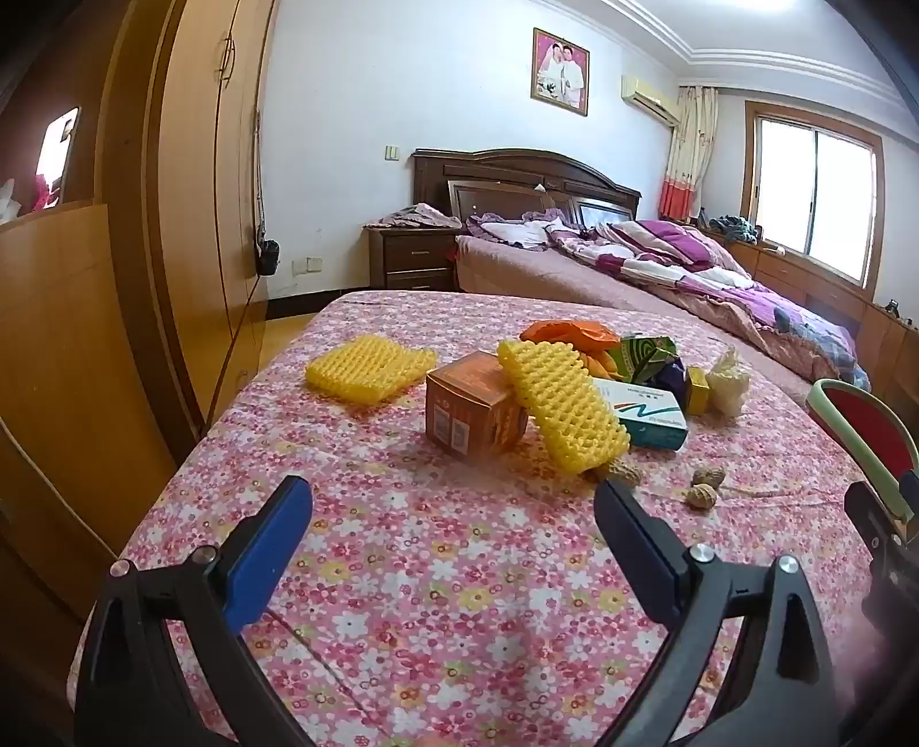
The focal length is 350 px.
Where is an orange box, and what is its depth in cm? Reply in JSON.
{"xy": [474, 411], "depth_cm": 17.7}
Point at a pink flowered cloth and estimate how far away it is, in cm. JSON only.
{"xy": [460, 575], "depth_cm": 13.4}
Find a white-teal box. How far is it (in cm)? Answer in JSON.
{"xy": [647, 417], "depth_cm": 20.7}
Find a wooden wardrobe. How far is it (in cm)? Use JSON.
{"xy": [190, 201], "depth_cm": 45.3}
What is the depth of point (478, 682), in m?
0.091
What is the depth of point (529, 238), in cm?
185.7
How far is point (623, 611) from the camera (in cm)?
11.4
